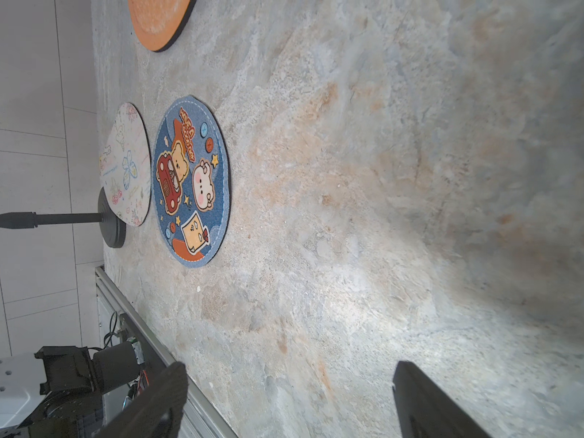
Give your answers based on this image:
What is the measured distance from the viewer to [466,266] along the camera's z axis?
0.12 metres

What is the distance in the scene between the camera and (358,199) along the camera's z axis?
0.16 m

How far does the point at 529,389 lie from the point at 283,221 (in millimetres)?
163

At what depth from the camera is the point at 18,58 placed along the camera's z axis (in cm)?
48.3

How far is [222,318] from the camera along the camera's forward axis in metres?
0.27

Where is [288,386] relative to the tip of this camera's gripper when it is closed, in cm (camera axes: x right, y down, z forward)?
(-0.3, 8.2, 11.5)

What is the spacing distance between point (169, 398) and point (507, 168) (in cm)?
15.8

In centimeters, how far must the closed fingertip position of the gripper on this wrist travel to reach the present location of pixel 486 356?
9.9

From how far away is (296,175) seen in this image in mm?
187

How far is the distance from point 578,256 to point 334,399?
0.530ft

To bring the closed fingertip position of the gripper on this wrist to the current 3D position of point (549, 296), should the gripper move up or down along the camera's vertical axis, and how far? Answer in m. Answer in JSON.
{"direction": "up", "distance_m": 0.024}

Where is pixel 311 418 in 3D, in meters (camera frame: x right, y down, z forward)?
(0.016, 0.152, 0.195)

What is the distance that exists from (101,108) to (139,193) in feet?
0.80

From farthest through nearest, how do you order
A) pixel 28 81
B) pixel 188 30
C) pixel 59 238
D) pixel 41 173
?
1. pixel 59 238
2. pixel 41 173
3. pixel 28 81
4. pixel 188 30

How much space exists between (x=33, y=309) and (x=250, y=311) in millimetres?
675

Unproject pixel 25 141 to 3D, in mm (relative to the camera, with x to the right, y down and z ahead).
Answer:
(-551, -150, 511)

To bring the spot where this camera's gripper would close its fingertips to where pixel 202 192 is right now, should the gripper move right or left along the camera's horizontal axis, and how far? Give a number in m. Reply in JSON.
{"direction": "left", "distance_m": 0.100}

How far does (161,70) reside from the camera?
320 mm

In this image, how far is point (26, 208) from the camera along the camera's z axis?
0.53 metres

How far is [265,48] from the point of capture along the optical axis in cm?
19.8

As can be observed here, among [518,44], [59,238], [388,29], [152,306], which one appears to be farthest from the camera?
[59,238]

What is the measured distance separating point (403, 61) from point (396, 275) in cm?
11.0

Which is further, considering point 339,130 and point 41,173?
point 41,173

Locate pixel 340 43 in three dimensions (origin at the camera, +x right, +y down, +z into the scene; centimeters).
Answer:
(3.0, -10.1, 15.7)

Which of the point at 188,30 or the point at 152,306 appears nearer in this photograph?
the point at 188,30

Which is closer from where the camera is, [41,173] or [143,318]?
[143,318]

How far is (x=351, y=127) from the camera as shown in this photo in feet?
0.51
